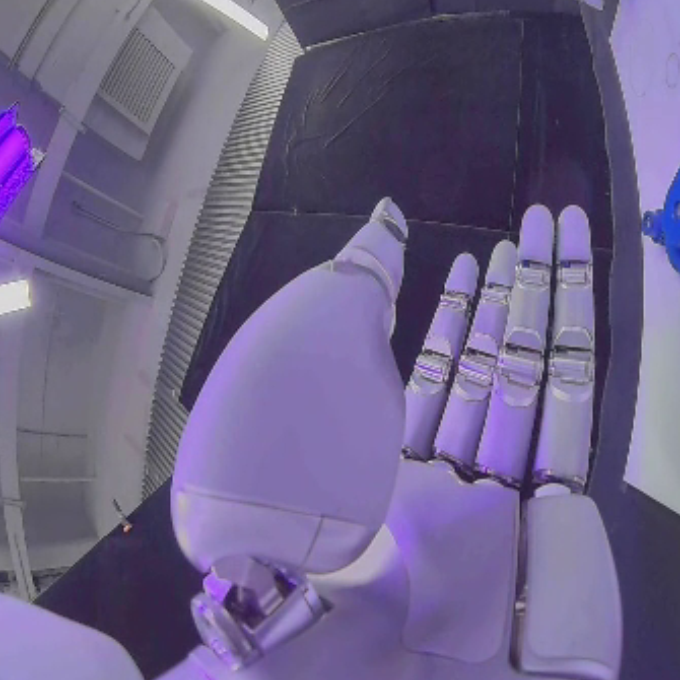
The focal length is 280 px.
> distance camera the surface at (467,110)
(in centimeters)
63 cm
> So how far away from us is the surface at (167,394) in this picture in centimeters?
121 cm
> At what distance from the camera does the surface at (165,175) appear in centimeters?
135 cm
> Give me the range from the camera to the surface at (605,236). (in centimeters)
44 cm
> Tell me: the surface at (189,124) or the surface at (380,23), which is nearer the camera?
the surface at (380,23)
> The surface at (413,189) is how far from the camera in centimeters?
70 cm
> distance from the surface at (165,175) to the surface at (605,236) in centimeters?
199 cm
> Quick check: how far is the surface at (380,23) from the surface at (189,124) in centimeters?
119 cm
